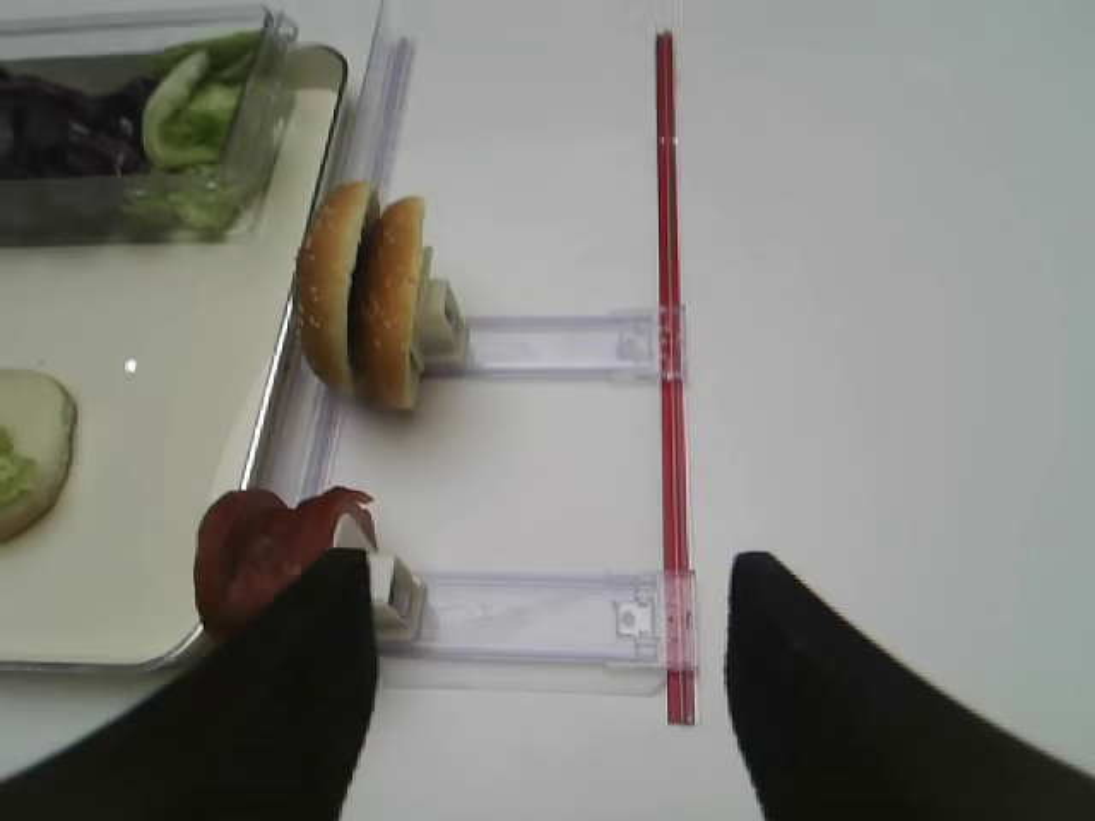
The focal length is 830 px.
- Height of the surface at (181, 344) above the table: 0 millimeters.
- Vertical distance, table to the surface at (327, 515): 59 millimeters.
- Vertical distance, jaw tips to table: 221 millimeters.
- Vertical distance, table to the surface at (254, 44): 41 millimeters.
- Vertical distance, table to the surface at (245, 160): 28 millimeters.
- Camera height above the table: 340 millimeters.
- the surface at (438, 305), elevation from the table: 42 millimeters.
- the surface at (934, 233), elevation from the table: 0 millimeters.
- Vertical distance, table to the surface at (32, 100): 38 millimeters.
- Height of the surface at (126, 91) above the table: 15 millimeters.
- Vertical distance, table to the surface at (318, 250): 92 millimeters.
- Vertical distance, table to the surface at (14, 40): 38 millimeters.
